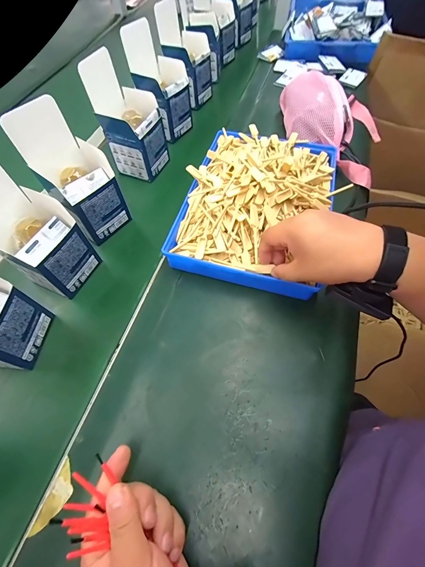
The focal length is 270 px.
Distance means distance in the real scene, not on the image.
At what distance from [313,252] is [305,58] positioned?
74.5cm

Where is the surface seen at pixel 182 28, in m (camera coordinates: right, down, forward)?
(-0.073, -0.614, 0.645)

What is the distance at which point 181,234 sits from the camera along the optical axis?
424 mm

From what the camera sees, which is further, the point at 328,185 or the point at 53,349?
the point at 328,185

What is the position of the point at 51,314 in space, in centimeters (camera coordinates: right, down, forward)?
(-23.5, 4.6, 39.0)

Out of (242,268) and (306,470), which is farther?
(242,268)

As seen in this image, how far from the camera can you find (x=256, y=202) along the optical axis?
1.332 feet

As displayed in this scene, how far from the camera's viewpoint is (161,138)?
0.516 meters

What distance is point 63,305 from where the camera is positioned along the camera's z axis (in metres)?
0.414

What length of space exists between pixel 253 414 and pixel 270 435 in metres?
0.028

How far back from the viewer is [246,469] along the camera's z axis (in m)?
0.294

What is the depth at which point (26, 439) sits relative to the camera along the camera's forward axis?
1.144 ft

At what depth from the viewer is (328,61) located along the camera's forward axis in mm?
708

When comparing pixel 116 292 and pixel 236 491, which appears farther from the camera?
pixel 116 292

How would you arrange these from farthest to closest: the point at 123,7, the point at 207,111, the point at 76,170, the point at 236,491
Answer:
the point at 123,7, the point at 207,111, the point at 76,170, the point at 236,491

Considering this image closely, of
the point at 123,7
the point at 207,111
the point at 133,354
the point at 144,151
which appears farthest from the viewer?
the point at 123,7

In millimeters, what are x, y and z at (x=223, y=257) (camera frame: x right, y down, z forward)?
(17, -39, 397)

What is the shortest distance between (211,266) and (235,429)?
0.211 meters

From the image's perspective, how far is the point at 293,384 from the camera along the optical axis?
0.332 m

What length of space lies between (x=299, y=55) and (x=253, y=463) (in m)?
0.962

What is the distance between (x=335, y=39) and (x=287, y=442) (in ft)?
3.117

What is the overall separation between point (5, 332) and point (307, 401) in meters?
0.364

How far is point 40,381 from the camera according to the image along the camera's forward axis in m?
0.361
